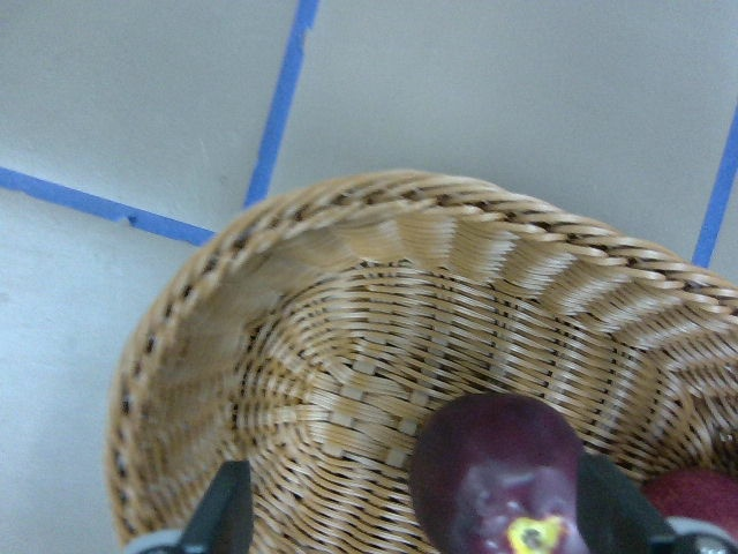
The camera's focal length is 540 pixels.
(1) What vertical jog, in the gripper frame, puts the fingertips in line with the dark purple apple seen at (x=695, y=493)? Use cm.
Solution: down: 4.9 cm
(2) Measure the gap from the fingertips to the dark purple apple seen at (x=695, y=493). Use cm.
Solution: 16.3 cm
